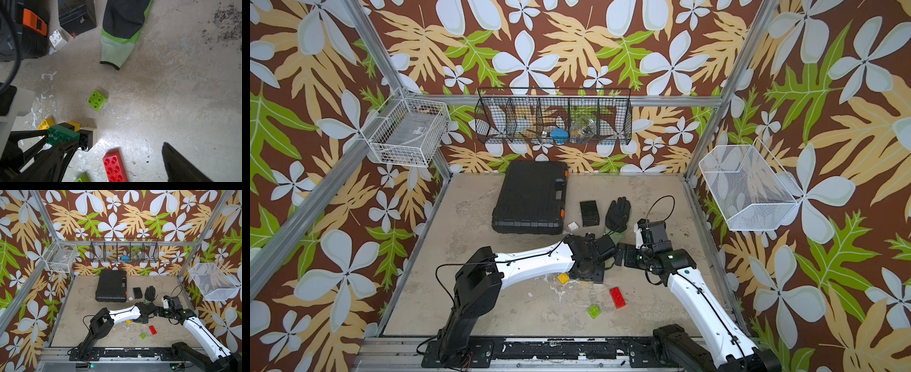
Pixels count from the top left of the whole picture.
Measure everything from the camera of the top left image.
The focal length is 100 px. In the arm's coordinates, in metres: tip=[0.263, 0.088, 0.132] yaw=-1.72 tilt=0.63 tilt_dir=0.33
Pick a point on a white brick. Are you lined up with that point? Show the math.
White brick: pixel (57, 39)
Spot straight below the gripper: (130, 121)
Offset right in the picture ≈ -0.173 m
Offset up in the picture ≈ 0.182 m
Picture right, in the arm's axes = (cos(yaw), sin(yaw)) = (cos(-1.72), sin(-1.72)) = (-0.149, -0.989)
Picture up, in the arm's axes = (-sin(yaw), cos(yaw)) = (0.989, -0.149)
Move = offset right * picture right + offset up * picture up = -0.173 * (-0.149, -0.989) + 0.182 * (0.989, -0.149) = (0.206, 0.144) m
Target = tip + move = (0.263, 0.088) + (0.206, 0.144) = (0.469, 0.232) m
Length of the move = sqrt(0.206^2 + 0.144^2) = 0.251 m
Lined up (within 0.02 m)? 0.251 >= 0.02, so no
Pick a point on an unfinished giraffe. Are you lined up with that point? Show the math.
Unfinished giraffe: pixel (86, 138)
Spot straight below the gripper: (130, 121)
Offset right in the picture ≈ -0.080 m
Offset up in the picture ≈ -0.028 m
Picture right, in the arm's axes = (cos(yaw), sin(yaw)) = (cos(-1.72), sin(-1.72)) = (-0.149, -0.989)
Picture up, in the arm's axes = (-sin(yaw), cos(yaw)) = (0.989, -0.149)
Move = offset right * picture right + offset up * picture up = -0.080 * (-0.149, -0.989) + (-0.028) * (0.989, -0.149) = (-0.016, 0.083) m
Target = tip + move = (0.263, 0.088) + (-0.016, 0.083) = (0.247, 0.171) m
Length of the move = sqrt((-0.016)^2 + 0.083^2) = 0.085 m
Lined up (within 0.02 m)? 0.085 >= 0.02, so no
